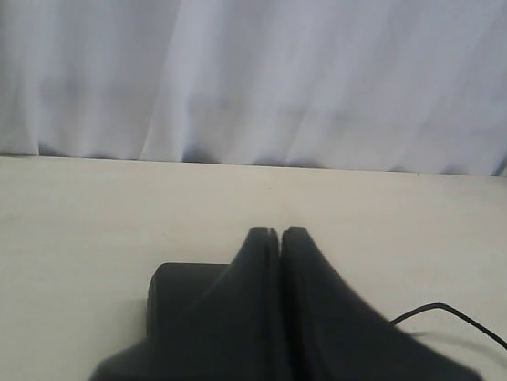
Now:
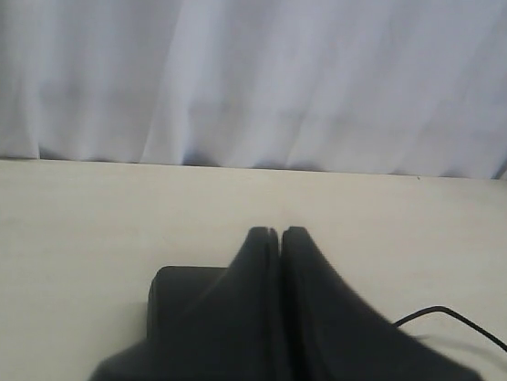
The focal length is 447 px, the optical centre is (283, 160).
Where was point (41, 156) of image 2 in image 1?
[41, 153]
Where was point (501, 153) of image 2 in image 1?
[500, 149]
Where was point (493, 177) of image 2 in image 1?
[493, 174]
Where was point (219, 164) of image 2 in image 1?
[219, 160]
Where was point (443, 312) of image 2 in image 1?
[442, 308]
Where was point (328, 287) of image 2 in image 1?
on the gripper
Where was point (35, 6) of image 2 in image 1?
[33, 2]
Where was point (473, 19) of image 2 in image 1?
[474, 16]
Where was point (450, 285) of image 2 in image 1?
[450, 282]
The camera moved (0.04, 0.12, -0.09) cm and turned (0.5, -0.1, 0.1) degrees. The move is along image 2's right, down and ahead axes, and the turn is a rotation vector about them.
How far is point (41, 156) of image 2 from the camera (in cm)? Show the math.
Same point in image 1: (41, 153)
Lens distortion: small
Corrected for the turn = (41, 153) rotated by (-0.5, 0.1, -0.1) degrees = (42, 157)
Disparity in x = 42 - 41 = 1 px, too small to triangulate
Depth ~ 61.8 cm
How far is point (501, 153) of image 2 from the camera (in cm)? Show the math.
Same point in image 1: (500, 149)
Lens distortion: small
Corrected for the turn = (500, 149) rotated by (-0.5, 0.1, -0.1) degrees = (501, 153)
Disparity in x = 501 - 501 = 0 px, too small to triangulate
Depth ~ 98.2 cm
